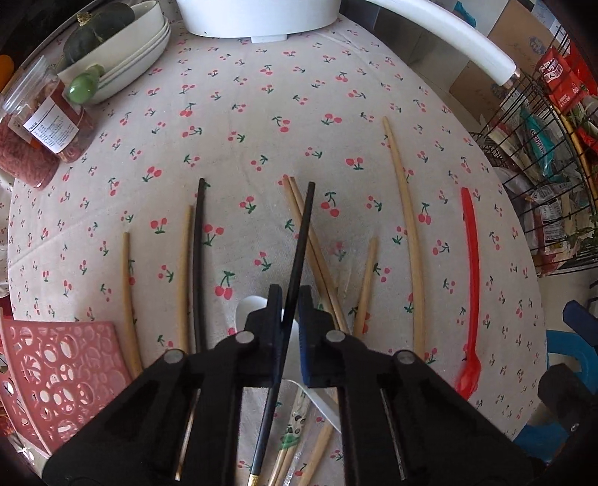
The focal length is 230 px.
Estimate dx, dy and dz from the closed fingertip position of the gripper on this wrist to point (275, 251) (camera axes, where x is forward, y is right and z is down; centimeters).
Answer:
(1.2, -0.8, -2.5)

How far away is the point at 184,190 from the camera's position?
0.150 meters

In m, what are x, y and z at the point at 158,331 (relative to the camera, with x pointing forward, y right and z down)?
(0.126, -0.087, 0.064)

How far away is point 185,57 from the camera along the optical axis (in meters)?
0.189

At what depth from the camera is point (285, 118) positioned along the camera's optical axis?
168 mm

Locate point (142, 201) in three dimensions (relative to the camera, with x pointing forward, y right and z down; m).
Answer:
(0.147, -0.110, -0.025)

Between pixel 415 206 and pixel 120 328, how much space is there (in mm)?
237

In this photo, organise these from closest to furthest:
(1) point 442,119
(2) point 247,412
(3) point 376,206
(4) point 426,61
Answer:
1. (2) point 247,412
2. (3) point 376,206
3. (1) point 442,119
4. (4) point 426,61

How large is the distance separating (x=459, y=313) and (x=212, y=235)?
19.0 centimetres

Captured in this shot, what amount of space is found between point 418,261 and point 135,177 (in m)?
0.222

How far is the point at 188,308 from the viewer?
0.426ft

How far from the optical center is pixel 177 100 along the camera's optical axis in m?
0.171

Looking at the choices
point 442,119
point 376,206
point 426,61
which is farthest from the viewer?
point 426,61

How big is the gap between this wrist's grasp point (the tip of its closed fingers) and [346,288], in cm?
3.7

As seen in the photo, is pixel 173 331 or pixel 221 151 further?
pixel 221 151

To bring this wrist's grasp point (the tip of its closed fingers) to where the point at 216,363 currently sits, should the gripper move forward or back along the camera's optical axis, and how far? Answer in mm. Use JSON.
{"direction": "back", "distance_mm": 66}

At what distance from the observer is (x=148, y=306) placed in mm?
129

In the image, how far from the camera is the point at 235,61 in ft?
0.612

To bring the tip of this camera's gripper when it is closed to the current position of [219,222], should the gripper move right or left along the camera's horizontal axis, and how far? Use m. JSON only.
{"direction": "left", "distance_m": 0.045}

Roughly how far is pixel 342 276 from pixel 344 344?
2.68 inches

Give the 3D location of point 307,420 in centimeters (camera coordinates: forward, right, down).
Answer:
(11.3, 1.2, 12.0)

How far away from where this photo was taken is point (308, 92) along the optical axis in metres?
0.177

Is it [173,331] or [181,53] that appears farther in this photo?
[181,53]

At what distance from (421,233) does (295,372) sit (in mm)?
128

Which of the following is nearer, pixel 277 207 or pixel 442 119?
pixel 277 207

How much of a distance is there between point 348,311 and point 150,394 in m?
0.117

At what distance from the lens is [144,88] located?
17.6cm
